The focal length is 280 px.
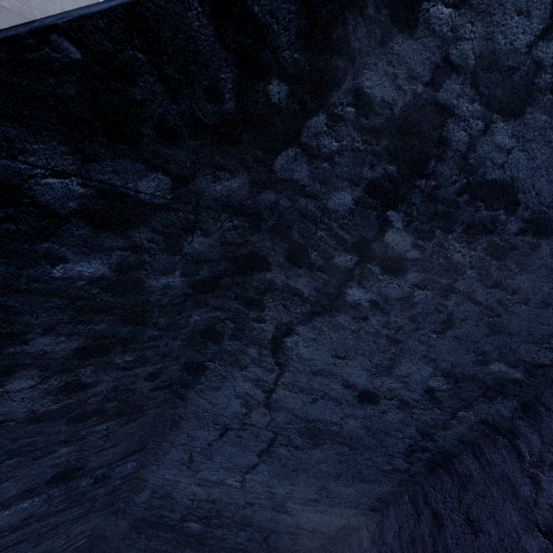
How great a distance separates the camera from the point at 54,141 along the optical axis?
33.5 inches

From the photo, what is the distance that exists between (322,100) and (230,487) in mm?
3313

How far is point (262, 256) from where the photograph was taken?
163 centimetres

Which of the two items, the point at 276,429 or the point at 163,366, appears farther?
the point at 276,429

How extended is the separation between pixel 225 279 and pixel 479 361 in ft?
6.14

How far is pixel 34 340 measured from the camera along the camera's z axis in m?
1.24

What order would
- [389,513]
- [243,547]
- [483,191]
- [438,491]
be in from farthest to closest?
[243,547], [389,513], [438,491], [483,191]

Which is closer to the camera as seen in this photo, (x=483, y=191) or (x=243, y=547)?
(x=483, y=191)

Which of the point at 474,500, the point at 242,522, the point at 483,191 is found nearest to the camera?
the point at 483,191

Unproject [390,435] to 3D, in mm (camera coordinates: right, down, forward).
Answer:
(964, 1342, 2328)

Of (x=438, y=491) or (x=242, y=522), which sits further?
(x=242, y=522)

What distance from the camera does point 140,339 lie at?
1582 mm

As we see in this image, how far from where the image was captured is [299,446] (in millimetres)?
2428

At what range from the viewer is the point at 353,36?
1.10m

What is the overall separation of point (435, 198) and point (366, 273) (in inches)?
21.2

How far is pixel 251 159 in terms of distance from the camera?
1256mm

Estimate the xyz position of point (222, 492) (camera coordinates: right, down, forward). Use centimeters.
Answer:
(-54, 216, 278)

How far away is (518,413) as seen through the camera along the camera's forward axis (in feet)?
7.07

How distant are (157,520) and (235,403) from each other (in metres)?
2.13

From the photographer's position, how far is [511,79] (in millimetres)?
1238

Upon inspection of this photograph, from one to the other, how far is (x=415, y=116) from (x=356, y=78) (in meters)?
0.33

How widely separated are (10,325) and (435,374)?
248cm

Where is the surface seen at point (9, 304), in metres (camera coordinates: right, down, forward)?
(-1.06, 0.11, 1.10)
